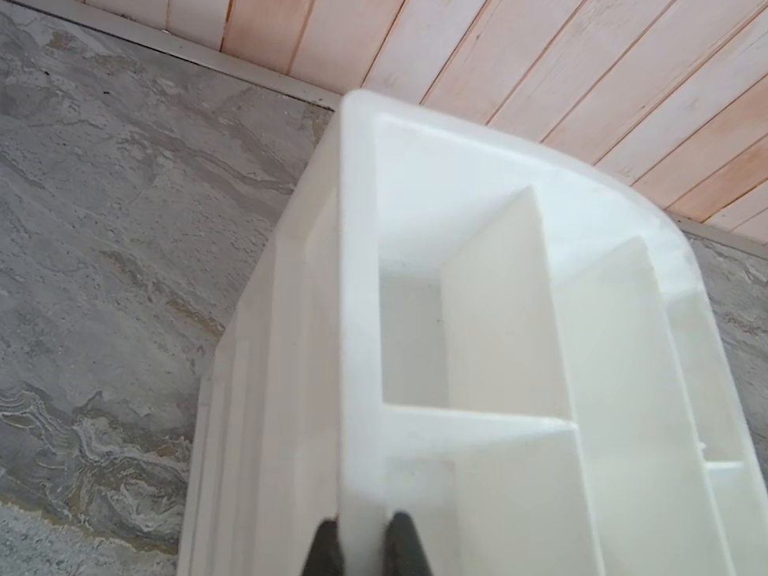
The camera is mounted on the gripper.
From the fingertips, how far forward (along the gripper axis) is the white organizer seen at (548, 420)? About 5 cm.
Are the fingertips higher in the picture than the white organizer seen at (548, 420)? No.
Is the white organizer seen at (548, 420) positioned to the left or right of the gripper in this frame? Right.
